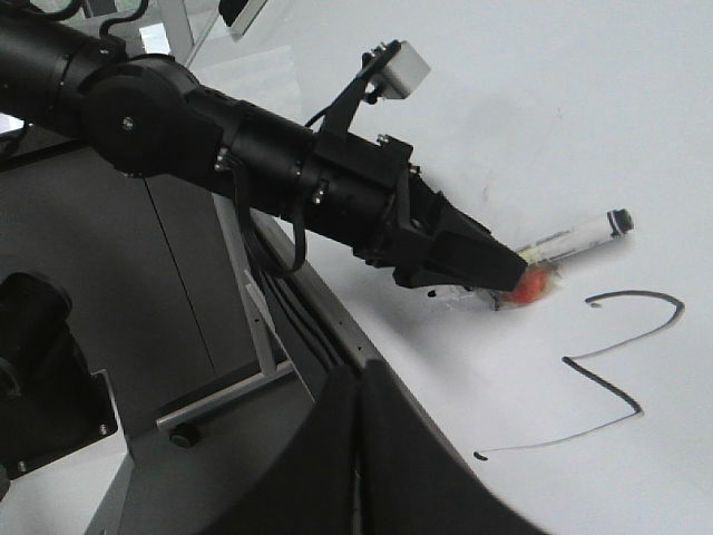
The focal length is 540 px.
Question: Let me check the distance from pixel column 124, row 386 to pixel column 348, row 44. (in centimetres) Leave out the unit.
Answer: 99.5

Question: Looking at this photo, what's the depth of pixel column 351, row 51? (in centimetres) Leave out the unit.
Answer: 57.9

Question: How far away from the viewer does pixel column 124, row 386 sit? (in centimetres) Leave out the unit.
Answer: 125.1

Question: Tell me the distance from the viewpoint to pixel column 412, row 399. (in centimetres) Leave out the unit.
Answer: 39.1

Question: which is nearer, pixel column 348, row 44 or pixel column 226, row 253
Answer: pixel column 348, row 44

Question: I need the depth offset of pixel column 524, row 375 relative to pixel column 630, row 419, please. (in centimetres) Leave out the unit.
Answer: 4.8

